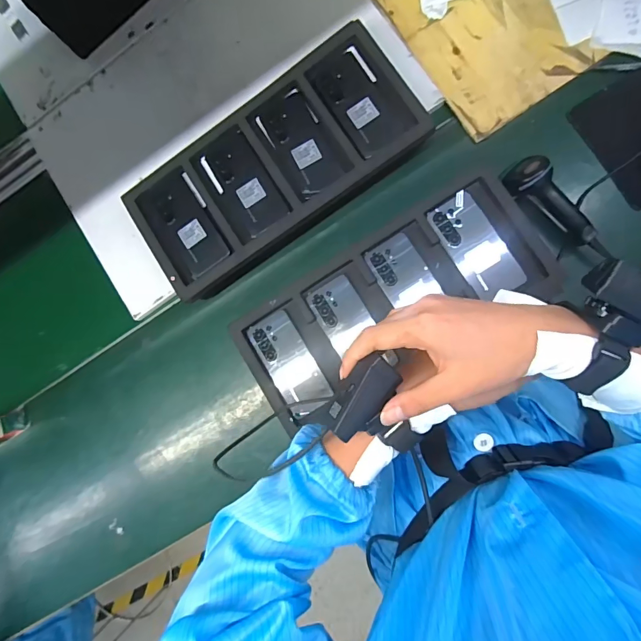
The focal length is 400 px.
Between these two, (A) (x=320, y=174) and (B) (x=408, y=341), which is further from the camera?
(A) (x=320, y=174)

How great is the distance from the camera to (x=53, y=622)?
3.394ft

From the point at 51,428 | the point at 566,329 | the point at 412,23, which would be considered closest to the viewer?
the point at 566,329

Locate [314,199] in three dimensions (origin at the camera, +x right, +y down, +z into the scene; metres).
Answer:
(-0.009, -0.194, 0.648)

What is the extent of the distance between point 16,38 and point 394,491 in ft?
3.69

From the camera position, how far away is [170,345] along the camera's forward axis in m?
0.79

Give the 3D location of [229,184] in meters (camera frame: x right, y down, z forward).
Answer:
(-0.152, -0.228, 0.676)

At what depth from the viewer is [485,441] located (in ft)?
1.39

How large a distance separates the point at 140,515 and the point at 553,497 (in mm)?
751

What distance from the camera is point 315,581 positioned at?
1.48 metres

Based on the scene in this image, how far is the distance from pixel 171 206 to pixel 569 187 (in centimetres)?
67.7

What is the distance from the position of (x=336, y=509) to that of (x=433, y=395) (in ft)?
0.40

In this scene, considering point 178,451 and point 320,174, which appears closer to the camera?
point 320,174

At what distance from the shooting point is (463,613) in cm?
27.1

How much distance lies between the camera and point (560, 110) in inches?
27.23

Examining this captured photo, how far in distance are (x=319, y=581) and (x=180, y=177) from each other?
1.44 metres

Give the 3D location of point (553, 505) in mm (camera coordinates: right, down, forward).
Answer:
(184, 146, 320)

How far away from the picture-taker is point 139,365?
0.78 meters

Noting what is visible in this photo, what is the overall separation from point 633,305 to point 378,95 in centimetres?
51.6

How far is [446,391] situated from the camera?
303 mm

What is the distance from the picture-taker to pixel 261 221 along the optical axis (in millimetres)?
666

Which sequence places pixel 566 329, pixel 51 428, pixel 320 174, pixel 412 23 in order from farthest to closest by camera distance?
pixel 51 428
pixel 412 23
pixel 320 174
pixel 566 329

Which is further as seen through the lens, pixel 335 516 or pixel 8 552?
pixel 8 552
